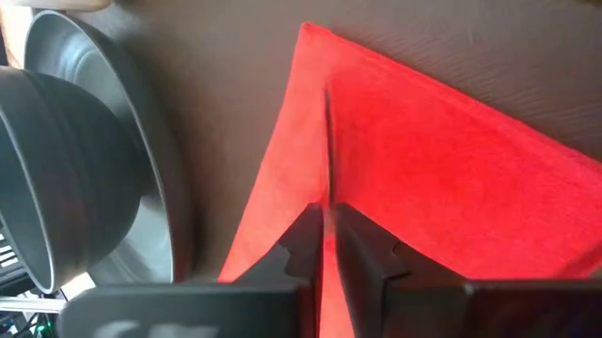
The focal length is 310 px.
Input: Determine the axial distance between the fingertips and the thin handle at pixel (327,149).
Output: Roughly 21 mm ahead of the tips.
